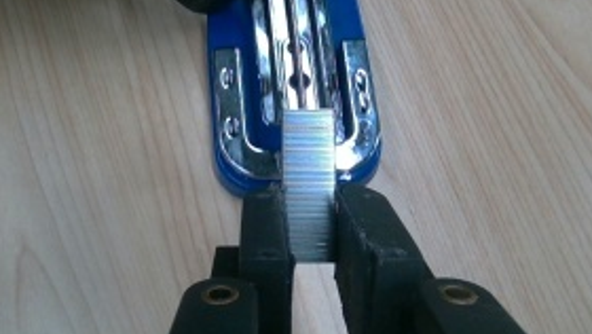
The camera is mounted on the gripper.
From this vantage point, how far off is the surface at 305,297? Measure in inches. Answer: Its depth is about 6.0 in.
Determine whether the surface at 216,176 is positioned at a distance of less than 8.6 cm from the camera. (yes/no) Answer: No.
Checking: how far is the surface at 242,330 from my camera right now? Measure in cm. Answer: Looks like 5.9 cm.
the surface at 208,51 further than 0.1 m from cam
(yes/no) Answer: Yes.
